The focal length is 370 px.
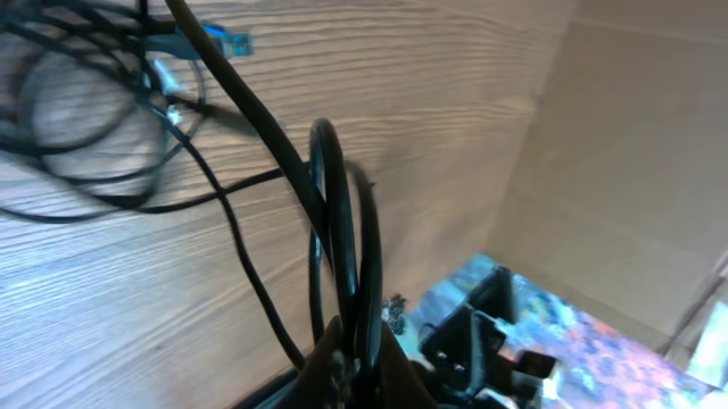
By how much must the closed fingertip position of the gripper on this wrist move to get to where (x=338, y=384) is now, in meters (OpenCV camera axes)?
(-0.004, -0.004, -0.033)

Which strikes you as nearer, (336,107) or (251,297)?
(336,107)

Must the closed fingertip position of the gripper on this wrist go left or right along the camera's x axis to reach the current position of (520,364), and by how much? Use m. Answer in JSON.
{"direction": "right", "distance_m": 0.177}

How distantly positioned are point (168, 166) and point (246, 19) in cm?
12.3

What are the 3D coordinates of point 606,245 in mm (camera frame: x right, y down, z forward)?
(549, 92, 832)

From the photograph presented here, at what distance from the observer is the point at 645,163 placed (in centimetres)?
74.0

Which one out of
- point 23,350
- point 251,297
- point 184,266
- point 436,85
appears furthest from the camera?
point 436,85

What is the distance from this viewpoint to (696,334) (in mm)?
776

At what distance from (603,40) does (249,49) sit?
0.76 m

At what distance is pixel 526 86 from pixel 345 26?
0.52m

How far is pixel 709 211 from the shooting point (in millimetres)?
697

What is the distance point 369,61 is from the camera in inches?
15.08

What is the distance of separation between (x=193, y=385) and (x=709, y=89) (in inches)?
36.78

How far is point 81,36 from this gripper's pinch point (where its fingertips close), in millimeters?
234

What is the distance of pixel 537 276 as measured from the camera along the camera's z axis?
37.83 inches

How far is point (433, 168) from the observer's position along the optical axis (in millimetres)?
595

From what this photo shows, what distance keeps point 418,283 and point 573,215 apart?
0.41 meters

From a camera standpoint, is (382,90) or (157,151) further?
(382,90)

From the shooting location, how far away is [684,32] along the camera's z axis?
0.66 m

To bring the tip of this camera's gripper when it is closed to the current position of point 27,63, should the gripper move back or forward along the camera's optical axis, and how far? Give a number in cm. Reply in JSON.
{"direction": "forward", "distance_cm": 10.1}

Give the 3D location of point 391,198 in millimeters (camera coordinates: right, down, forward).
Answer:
(39, -11, 536)

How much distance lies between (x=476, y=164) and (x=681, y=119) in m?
0.39

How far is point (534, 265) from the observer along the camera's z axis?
3.139 feet

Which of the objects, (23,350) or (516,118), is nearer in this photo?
(23,350)

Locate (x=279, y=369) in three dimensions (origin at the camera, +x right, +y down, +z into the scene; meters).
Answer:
(-0.120, 0.231, 0.517)

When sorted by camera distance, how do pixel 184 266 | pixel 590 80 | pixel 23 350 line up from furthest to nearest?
pixel 590 80 > pixel 184 266 > pixel 23 350

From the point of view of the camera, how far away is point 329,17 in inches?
12.72
